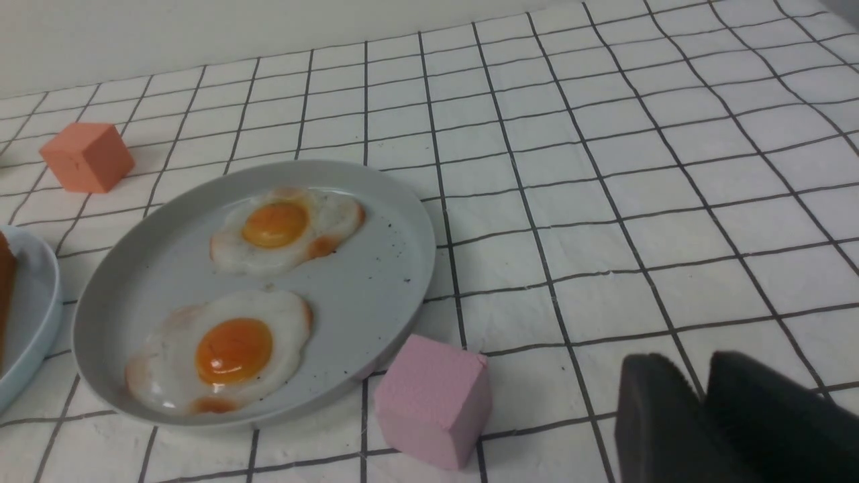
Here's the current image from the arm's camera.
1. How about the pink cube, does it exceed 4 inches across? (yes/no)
No.
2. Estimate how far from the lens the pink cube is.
9.0 inches.
